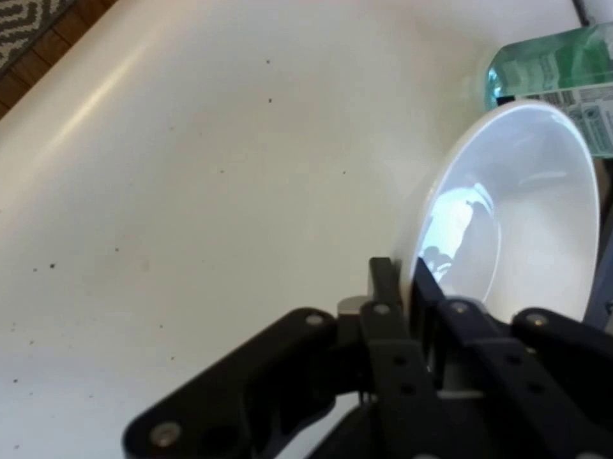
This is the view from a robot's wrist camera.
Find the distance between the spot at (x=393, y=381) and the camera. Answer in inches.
3.6 inches.
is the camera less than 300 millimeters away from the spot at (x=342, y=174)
Yes
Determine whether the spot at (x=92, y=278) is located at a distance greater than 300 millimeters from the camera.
No
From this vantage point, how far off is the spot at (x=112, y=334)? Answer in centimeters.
Approximately 16.1 centimeters.
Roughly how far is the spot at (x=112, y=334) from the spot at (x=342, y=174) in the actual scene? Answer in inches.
It's about 4.5 inches.
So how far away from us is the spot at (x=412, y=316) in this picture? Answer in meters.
The camera is 0.145 meters from the spot at (x=412, y=316).
